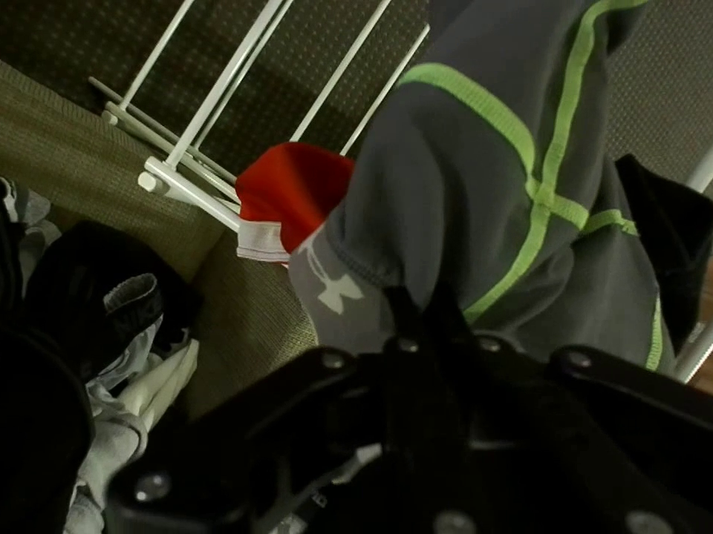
> nearer the camera? point <158, 93> or point <529, 274>
Tell me briefly.
Closer: point <529, 274>
> What depth would a depth sensor at the camera report for point <488, 219>? Tell me briefly.
Approximately 163 mm.
> What's the range from the camera to point <688, 111>? Tell me briefly.
Roughly 1983 mm.
